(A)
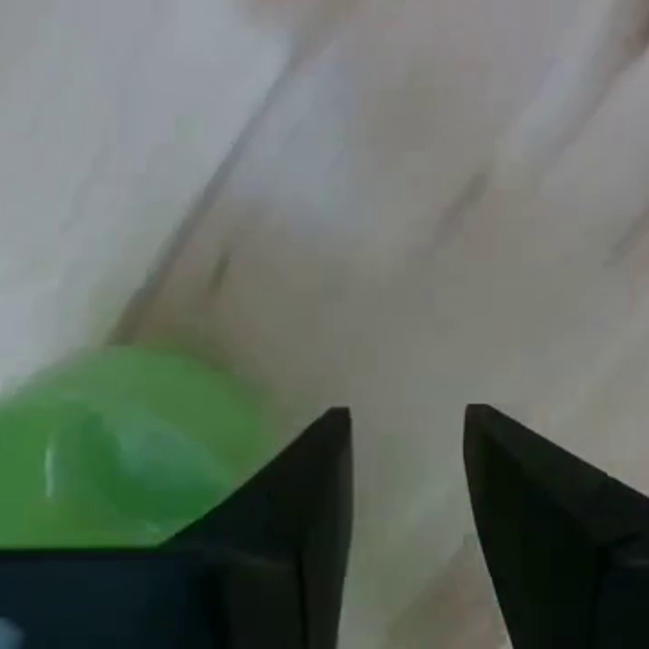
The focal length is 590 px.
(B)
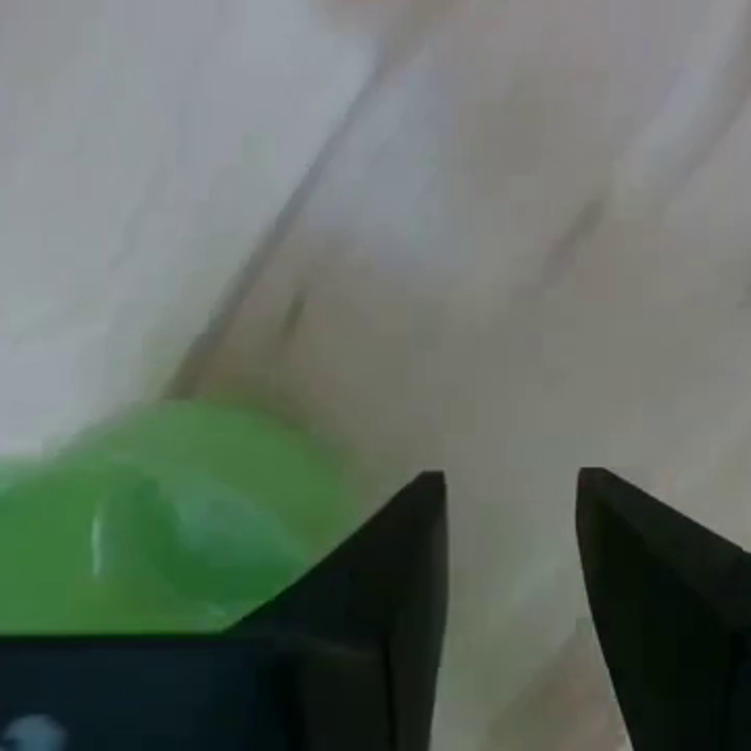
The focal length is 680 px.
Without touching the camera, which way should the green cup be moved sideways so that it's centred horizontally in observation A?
right
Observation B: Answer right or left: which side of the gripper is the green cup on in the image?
left
